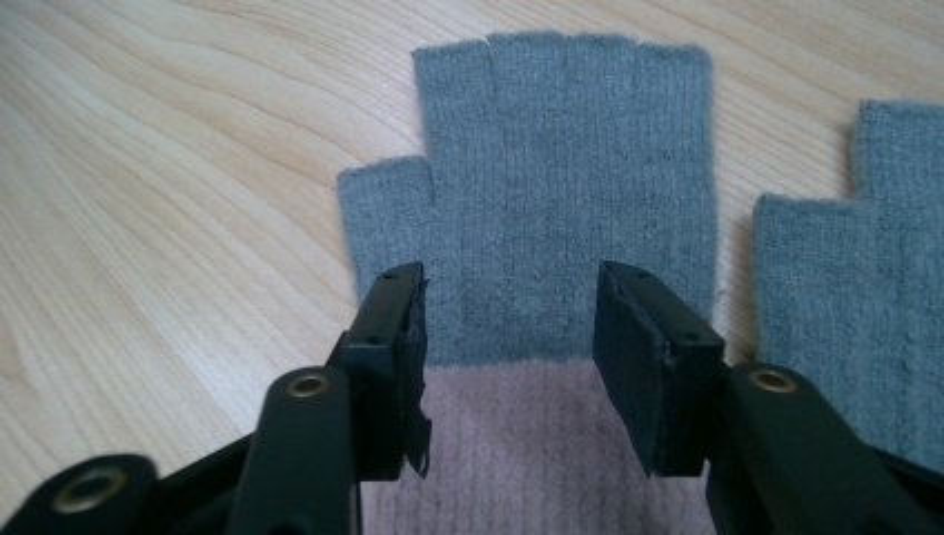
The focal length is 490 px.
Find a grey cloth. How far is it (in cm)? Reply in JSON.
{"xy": [564, 174], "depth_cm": 14.8}
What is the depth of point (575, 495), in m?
0.120
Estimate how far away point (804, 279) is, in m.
0.121
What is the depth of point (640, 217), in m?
0.141
